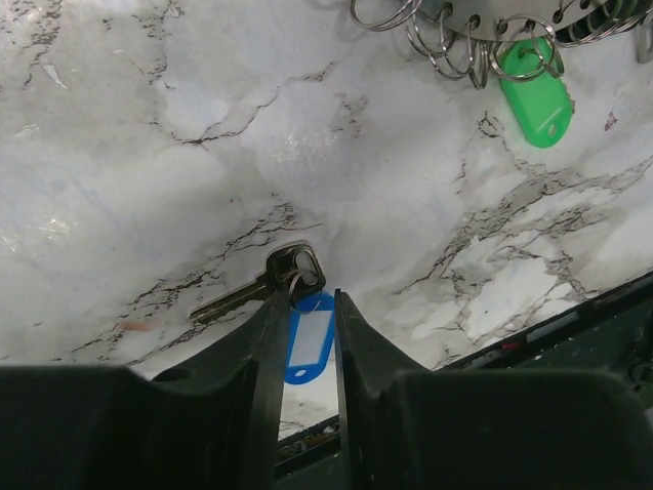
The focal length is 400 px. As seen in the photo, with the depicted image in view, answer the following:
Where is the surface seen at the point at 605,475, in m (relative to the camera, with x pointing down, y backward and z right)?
(0.017, -0.028, 0.020)

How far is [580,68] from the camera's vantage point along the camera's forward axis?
0.164 meters

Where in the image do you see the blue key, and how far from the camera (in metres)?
[308,342], 0.173 metres

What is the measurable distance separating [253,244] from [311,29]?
0.073m

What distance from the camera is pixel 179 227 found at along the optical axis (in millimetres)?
134

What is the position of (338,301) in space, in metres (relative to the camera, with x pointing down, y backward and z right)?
(0.019, -0.131, 0.004)

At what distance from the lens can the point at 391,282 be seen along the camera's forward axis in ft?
0.581

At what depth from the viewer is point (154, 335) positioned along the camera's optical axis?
14.8cm

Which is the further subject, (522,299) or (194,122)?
(522,299)

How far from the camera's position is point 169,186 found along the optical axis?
128 mm

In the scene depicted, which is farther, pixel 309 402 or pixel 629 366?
pixel 629 366

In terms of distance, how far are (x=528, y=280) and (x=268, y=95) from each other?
163 mm

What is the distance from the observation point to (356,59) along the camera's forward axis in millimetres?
131

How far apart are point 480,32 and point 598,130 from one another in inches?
3.48

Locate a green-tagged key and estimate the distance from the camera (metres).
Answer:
[536, 100], 0.157 metres

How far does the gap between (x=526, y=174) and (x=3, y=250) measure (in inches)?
7.77

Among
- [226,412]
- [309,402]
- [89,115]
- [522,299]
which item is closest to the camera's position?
[226,412]

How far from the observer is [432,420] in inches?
1.21

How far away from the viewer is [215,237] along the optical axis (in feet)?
0.461
